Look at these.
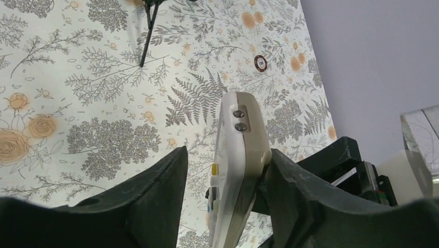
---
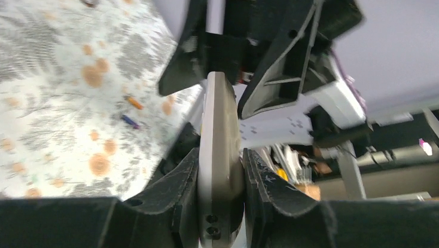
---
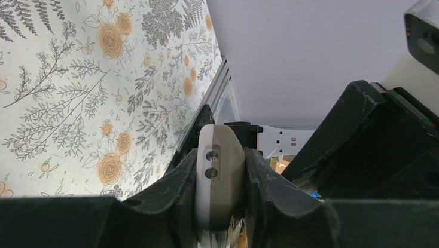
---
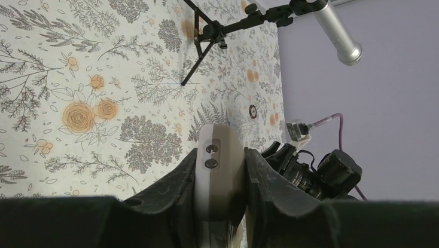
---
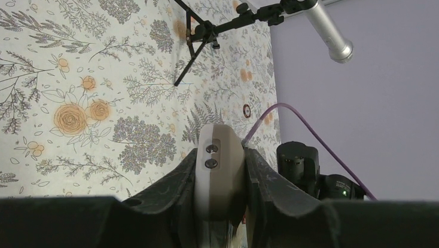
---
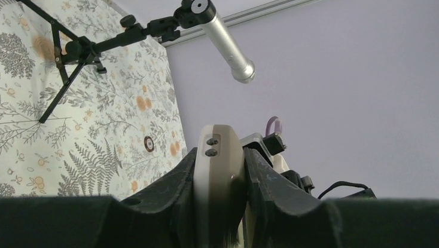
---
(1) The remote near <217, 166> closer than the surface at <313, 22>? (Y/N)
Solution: Y
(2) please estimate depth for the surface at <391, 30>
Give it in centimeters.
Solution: Estimated at 76 cm.
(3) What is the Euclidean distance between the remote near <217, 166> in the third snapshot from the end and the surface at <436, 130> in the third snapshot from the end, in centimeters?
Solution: Best guess: 85 cm.
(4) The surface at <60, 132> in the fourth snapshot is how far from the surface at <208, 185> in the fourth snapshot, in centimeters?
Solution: The distance is about 28 cm.
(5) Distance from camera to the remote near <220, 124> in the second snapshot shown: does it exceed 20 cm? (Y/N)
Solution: N
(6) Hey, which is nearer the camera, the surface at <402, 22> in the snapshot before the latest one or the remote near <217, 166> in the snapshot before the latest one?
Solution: The remote near <217, 166> in the snapshot before the latest one sits closer.
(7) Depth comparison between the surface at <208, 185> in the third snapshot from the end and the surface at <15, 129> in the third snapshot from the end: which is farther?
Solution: That's the surface at <15, 129> in the third snapshot from the end.
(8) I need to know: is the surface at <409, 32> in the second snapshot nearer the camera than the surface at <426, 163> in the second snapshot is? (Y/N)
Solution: Y
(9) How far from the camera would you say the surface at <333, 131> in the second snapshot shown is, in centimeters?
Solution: 54 cm, roughly.
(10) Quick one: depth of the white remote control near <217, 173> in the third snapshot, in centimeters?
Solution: Looks like 10 cm.
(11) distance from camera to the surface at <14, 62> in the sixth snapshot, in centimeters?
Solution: I'd estimate 34 cm.
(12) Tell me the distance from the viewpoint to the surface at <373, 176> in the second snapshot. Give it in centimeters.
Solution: 427 cm, roughly.
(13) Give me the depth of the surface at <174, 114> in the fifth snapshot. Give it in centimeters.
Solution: I'd say 48 cm.
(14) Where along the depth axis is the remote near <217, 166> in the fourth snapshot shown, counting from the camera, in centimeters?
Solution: Around 11 cm.
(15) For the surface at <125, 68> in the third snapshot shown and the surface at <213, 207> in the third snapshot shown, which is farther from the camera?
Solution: My answer is the surface at <125, 68> in the third snapshot shown.
